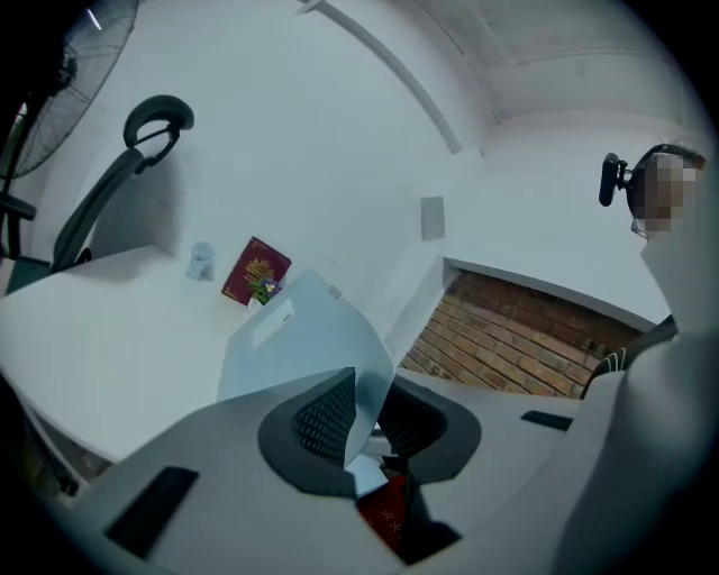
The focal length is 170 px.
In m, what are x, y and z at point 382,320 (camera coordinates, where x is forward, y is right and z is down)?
(0.810, 0.111, 0.169)

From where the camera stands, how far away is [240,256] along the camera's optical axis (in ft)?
1.583

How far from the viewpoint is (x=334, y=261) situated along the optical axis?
0.701 metres

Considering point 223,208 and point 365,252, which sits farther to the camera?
point 365,252

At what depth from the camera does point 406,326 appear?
806 mm

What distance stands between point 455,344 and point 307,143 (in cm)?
103.4

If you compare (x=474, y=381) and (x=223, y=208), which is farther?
(x=474, y=381)

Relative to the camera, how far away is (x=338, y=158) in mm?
577

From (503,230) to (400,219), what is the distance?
0.494 metres

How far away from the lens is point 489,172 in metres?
0.808

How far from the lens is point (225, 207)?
45.0cm

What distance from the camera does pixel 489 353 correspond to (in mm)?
572

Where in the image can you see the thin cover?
(303, 337)

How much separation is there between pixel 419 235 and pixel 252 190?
80.2cm

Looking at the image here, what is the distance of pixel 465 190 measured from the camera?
2.710ft

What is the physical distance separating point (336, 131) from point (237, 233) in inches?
21.30

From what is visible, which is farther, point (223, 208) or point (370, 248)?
point (370, 248)

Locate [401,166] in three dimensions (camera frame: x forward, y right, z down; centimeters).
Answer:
(71.3, 20.3, -57.9)
